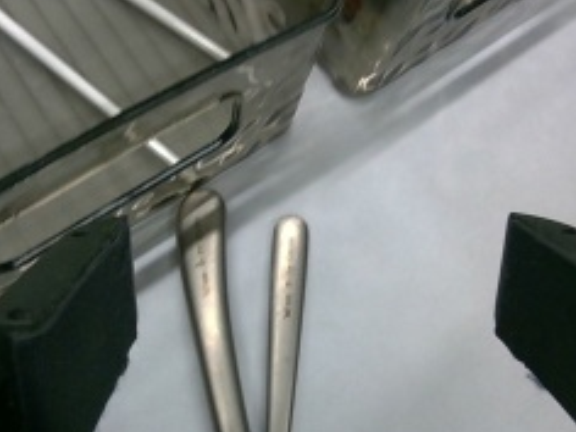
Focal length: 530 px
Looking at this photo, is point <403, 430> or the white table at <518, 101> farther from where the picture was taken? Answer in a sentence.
The white table at <518, 101> is the farther one.

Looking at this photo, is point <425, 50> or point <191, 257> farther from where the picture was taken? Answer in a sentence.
Point <425, 50> is the farther one.

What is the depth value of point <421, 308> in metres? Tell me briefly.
Estimated at 0.199 meters.

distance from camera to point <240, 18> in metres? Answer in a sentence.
It's roughly 0.202 meters from the lens.

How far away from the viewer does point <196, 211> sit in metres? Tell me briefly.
Roughly 0.192 meters from the viewpoint.

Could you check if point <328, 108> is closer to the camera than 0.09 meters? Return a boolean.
false

